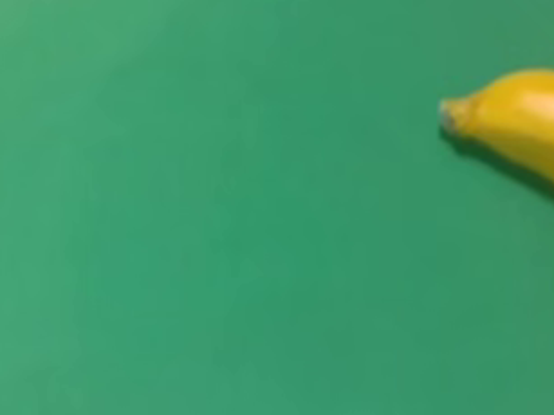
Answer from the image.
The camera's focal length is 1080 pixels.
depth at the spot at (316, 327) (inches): 14
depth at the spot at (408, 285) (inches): 14
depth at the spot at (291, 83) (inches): 16
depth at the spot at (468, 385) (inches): 14
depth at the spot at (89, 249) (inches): 14
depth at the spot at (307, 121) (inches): 15
